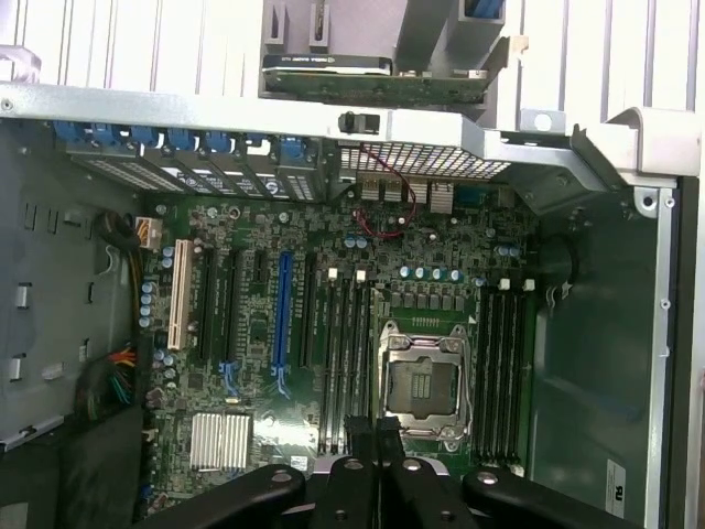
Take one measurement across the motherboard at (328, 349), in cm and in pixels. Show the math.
Actual size ≈ 30.5 cm
Edges: (153, 354), (531, 344)
Apparent size = sqrt((531 - 153)^2 + (354 - 344)^2) = 378 px
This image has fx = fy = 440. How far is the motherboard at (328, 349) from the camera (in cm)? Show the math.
Distance from the camera = focal length * actual size / apparent size = 440 * 30.5 / 378 = 35.5 cm
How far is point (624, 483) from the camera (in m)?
0.235
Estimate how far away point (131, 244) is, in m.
0.304
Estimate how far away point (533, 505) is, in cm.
8.9
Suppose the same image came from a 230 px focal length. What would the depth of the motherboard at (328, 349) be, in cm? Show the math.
Distance from the camera = focal length * actual size / apparent size = 230 * 30.5 / 378 = 18.6 cm
